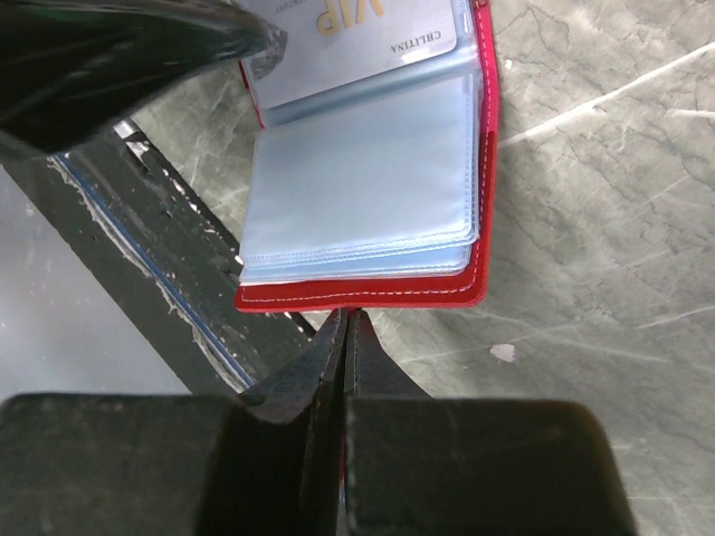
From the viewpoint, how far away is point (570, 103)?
13.9 centimetres

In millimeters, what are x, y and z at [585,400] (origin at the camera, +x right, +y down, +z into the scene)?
(86, 52, 170)

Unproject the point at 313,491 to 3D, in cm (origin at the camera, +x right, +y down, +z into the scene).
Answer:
(-0.7, 3.2, 6.2)

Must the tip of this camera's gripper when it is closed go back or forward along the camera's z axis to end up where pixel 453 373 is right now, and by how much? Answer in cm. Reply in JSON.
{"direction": "forward", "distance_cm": 4.5}

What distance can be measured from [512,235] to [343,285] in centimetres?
6.6

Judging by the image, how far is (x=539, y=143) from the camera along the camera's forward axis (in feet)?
0.48

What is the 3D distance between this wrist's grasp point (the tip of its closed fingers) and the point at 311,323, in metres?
0.08

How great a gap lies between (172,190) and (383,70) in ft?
0.47

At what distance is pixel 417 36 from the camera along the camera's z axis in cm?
14.6

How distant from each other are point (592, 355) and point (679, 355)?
0.03 metres

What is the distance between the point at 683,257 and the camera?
13.9cm

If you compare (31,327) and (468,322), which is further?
(31,327)

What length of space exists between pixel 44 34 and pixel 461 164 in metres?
0.12

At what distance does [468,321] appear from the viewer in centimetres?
18.2

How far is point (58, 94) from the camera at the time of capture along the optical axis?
0.404ft

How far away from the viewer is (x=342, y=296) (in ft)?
0.48

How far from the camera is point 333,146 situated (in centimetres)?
16.0

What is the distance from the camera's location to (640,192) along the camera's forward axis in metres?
0.14

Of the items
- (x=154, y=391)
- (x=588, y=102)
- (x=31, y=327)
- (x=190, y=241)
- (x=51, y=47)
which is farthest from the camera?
(x=31, y=327)

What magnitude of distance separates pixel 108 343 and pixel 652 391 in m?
0.34

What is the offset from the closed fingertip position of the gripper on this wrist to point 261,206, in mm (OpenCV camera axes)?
(-35, -42, 23)

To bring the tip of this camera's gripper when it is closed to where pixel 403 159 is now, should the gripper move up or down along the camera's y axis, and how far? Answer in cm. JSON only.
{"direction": "up", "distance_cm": 5.3}

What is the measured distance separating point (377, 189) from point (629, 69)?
0.273 ft

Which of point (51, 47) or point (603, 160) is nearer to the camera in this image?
point (51, 47)

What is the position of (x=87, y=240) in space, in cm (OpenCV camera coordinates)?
(-18.4, -1.7, 28.8)

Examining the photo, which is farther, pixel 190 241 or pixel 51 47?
pixel 190 241

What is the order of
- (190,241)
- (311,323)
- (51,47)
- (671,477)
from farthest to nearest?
(190,241) → (311,323) → (671,477) → (51,47)
